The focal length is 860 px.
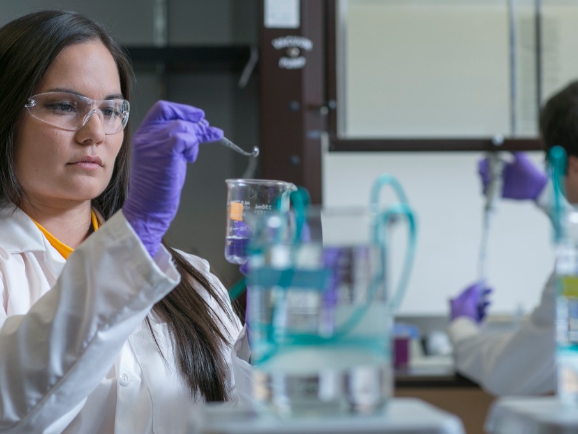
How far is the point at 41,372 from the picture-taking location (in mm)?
1020

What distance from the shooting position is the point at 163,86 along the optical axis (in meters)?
3.52

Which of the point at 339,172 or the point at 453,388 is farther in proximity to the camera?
the point at 339,172

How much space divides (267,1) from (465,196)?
102 cm

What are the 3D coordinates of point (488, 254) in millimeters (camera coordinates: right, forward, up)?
(732, 3163, -136)

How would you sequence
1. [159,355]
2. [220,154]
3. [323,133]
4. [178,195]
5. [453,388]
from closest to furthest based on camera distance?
[178,195]
[159,355]
[453,388]
[323,133]
[220,154]

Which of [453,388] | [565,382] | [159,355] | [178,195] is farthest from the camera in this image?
[453,388]

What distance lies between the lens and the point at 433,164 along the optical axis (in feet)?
10.4

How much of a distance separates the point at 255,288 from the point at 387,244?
0.12 meters

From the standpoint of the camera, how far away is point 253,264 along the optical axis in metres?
0.72

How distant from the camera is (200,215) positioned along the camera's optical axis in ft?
11.7

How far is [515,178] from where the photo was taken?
2.49 meters

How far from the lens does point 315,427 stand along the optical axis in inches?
23.9

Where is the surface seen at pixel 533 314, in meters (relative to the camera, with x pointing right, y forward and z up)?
(0.50, 1.77, -0.20)

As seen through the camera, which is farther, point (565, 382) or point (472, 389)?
point (472, 389)

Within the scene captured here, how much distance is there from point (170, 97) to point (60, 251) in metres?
2.14

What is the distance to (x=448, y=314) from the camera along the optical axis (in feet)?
10.3

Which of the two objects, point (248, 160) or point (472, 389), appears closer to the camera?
point (472, 389)

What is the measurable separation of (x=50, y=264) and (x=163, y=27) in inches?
91.7

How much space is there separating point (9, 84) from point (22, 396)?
61 cm

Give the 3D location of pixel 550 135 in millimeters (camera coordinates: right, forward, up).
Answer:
(661, 2189, 207)

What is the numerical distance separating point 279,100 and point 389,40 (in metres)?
0.55

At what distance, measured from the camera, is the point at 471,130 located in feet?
10.2
